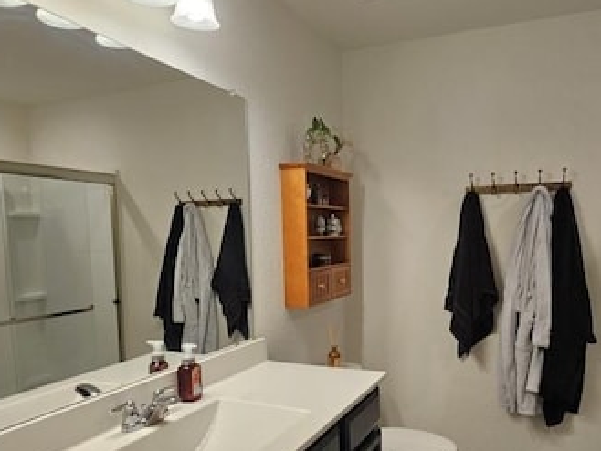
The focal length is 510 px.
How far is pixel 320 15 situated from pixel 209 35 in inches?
32.2

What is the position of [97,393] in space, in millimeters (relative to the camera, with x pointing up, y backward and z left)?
(-492, -1484, 576)

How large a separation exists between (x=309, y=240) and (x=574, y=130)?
1.42 m

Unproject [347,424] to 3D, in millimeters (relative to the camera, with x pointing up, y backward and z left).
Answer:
(-670, -1621, -163)

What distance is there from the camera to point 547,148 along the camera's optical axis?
8.25 feet

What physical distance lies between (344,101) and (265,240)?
118 centimetres

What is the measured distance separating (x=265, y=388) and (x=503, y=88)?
194 centimetres

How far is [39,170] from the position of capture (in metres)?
1.48

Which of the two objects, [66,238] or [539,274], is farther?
[539,274]

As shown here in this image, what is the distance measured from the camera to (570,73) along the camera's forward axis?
97.9 inches

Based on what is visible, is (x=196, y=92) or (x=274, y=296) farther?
(x=274, y=296)

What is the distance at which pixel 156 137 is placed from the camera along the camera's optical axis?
5.93 feet

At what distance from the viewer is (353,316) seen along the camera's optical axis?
3021 millimetres

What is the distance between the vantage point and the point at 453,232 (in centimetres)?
273

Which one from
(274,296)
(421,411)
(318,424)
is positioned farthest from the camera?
(421,411)

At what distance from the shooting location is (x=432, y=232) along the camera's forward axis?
9.17 feet

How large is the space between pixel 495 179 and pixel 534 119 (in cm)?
35

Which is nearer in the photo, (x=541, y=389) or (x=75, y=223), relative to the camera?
(x=75, y=223)

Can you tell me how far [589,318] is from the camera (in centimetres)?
228

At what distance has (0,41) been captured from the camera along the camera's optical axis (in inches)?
55.4

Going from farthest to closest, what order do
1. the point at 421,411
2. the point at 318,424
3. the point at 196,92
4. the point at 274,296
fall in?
the point at 421,411
the point at 274,296
the point at 196,92
the point at 318,424

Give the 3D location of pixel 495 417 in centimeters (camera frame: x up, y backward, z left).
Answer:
(-106, -258, -108)

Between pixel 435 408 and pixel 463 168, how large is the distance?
1.36 metres
